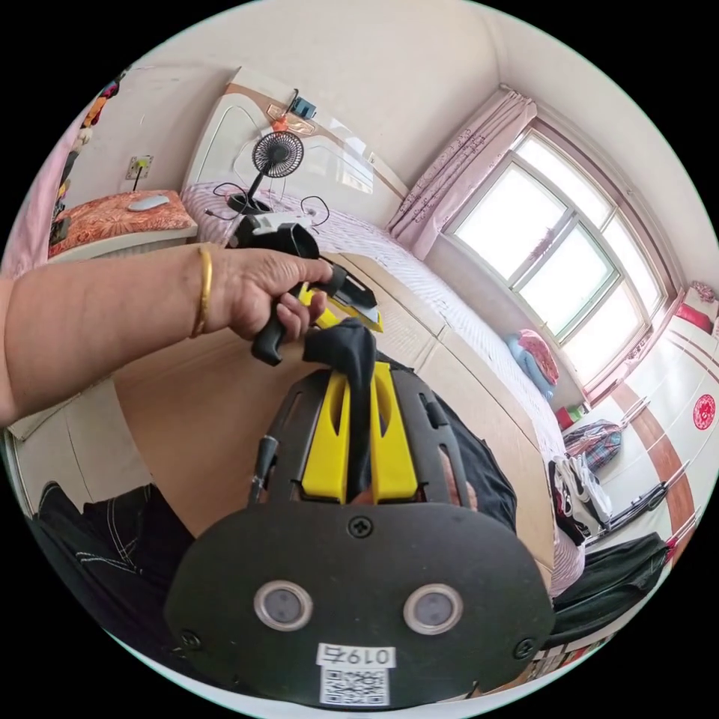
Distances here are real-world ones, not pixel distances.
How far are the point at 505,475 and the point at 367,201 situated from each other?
2.860 m

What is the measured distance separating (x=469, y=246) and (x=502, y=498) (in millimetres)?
3701

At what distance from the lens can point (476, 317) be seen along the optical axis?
2.487 metres

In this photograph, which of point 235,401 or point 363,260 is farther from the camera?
point 363,260

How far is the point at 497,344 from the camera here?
2.262m

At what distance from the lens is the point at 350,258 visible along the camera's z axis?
42.72 inches

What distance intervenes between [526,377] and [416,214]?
8.909 feet

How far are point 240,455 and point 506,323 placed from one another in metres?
3.621

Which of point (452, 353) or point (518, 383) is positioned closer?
point (452, 353)

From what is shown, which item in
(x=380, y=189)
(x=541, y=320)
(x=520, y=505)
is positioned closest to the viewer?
(x=520, y=505)

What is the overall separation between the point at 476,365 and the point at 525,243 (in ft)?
10.002

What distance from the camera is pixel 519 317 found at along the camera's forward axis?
2696 millimetres

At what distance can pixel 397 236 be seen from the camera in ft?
9.417

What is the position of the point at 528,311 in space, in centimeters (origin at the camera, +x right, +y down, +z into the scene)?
(258.9, -84.8, 263.3)

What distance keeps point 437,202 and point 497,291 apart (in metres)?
1.614

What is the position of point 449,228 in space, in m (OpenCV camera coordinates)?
(1.428, -2.286, 2.889)

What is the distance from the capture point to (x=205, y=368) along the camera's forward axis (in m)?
0.290

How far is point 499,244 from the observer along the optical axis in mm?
2656

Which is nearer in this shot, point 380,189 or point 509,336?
point 380,189

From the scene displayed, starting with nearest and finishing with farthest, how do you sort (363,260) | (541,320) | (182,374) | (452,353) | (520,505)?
1. (182,374)
2. (520,505)
3. (452,353)
4. (363,260)
5. (541,320)

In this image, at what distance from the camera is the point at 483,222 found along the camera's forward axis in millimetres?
2641

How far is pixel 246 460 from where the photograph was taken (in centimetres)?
24.6

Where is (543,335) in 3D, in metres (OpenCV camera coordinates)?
(2.800, -0.470, 2.537)
